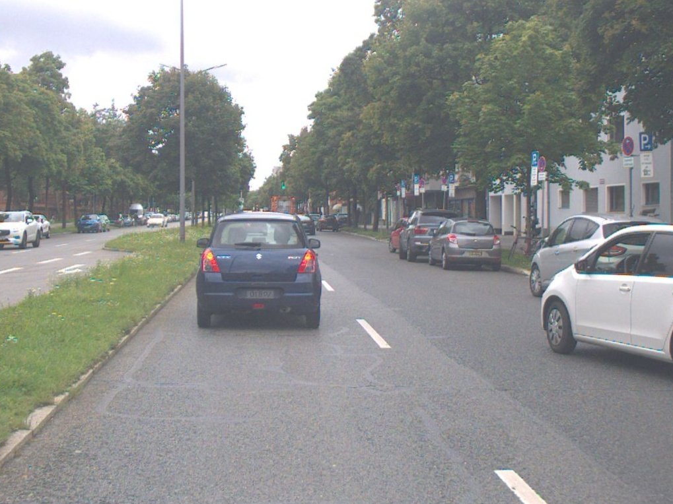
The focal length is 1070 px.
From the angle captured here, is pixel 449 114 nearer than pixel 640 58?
No

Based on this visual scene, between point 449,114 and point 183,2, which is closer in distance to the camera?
point 183,2

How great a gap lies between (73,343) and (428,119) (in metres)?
34.5

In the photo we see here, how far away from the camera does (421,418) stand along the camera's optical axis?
8.19 meters

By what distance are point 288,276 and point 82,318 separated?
2.65 meters

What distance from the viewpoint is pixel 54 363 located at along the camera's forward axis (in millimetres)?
9137

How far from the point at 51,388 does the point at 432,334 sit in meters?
6.88

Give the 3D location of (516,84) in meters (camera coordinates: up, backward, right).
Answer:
(4.97, -33.31, 5.57)

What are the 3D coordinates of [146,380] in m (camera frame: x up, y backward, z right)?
(-1.12, -9.69, -1.73)

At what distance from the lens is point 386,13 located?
5768 cm

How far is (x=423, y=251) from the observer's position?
36.0 meters

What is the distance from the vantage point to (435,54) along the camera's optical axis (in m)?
38.3

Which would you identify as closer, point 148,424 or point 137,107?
point 148,424

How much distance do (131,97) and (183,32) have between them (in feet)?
78.4

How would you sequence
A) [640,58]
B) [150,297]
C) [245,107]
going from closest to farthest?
[150,297] → [640,58] → [245,107]

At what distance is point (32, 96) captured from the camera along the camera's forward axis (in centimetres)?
7004

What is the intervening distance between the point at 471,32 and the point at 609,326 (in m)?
28.2

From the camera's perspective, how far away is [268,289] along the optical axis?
44.1 ft

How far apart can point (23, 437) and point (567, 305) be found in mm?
7120

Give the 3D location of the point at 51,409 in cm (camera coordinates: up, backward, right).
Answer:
(-111, -782, -211)

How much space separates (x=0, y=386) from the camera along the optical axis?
314 inches

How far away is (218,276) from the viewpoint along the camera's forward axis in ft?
44.3

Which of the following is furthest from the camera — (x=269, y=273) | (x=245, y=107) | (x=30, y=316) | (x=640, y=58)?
(x=245, y=107)
